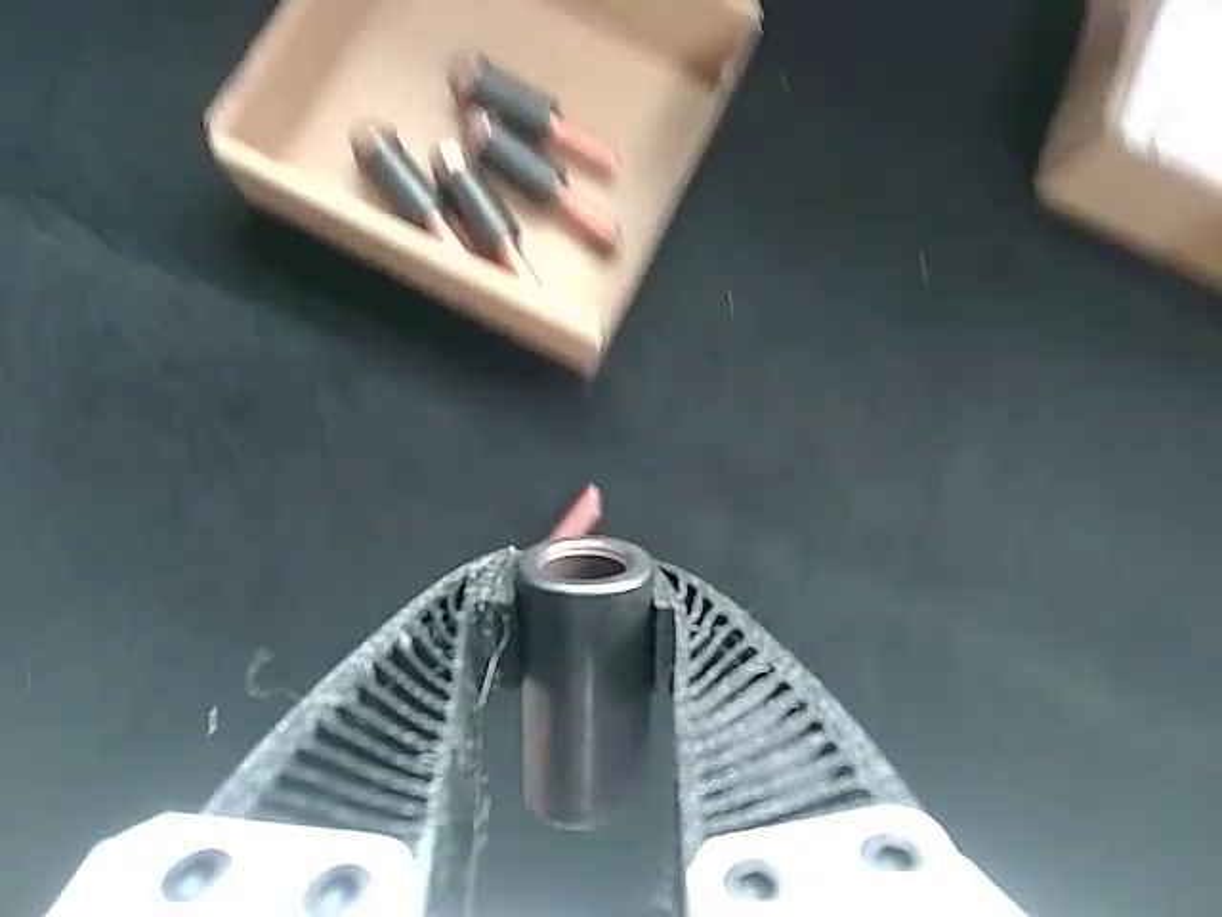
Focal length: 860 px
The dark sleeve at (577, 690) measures 1.9 cm across.
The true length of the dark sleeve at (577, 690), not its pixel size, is 4.3 cm.
